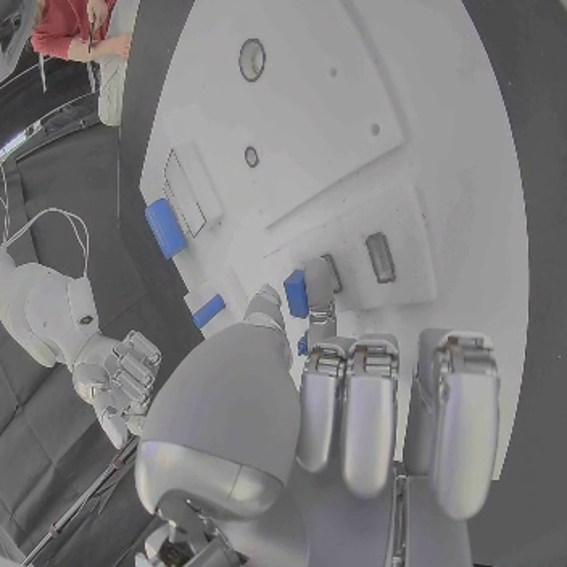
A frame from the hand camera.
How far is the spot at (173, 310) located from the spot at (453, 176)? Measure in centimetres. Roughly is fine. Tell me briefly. Between the spot at (173, 310) and the spot at (453, 176), the distance is 53 cm.
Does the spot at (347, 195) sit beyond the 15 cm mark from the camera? no
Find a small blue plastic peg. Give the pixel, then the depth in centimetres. (295, 292), 14 cm
